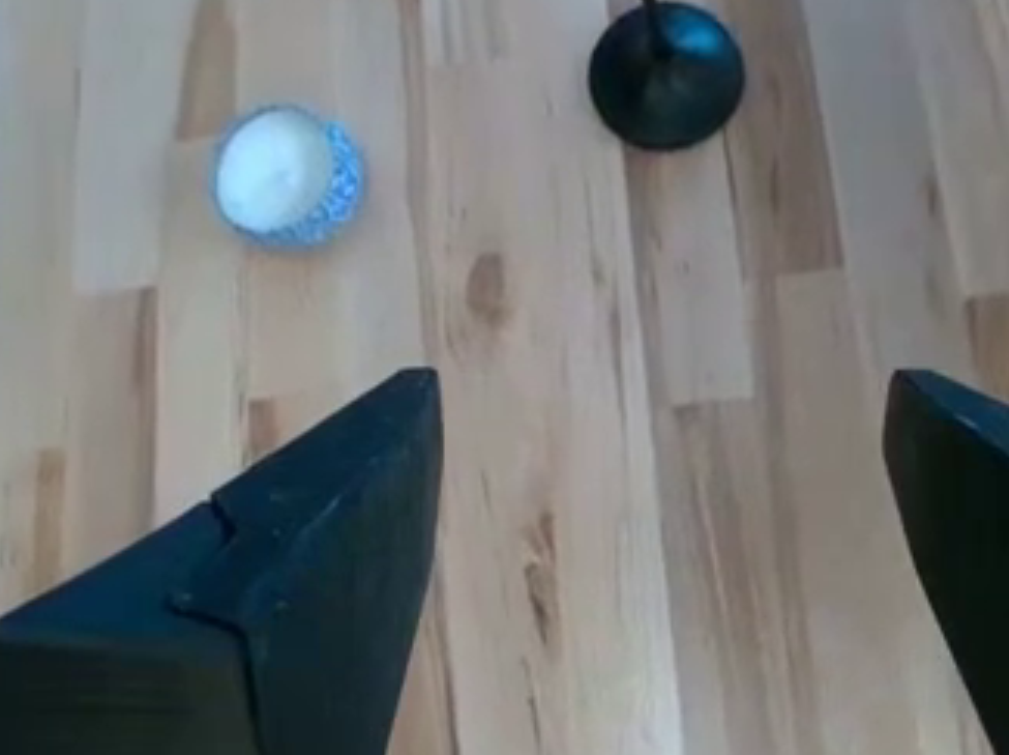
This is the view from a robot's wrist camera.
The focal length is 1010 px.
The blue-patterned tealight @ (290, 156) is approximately 0.06 m in width.
